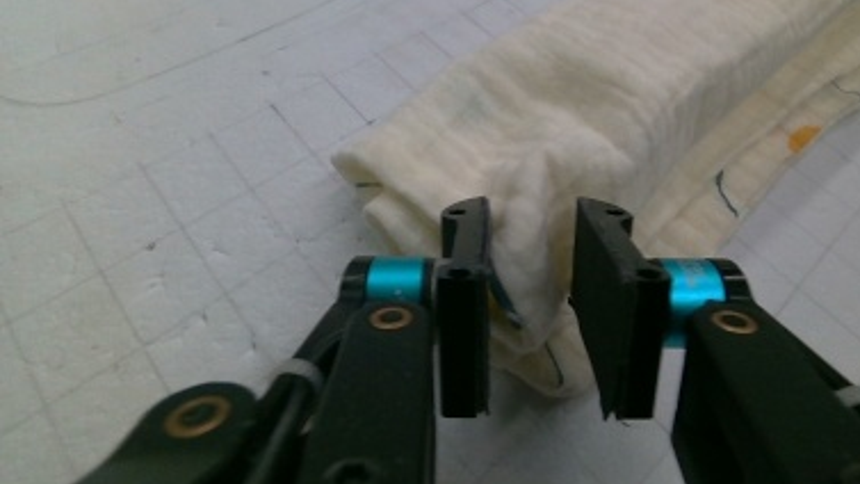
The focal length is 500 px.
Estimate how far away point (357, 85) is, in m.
0.16
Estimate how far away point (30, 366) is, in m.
0.11
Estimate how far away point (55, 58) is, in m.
0.15
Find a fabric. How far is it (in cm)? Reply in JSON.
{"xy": [635, 97], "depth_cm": 11.0}
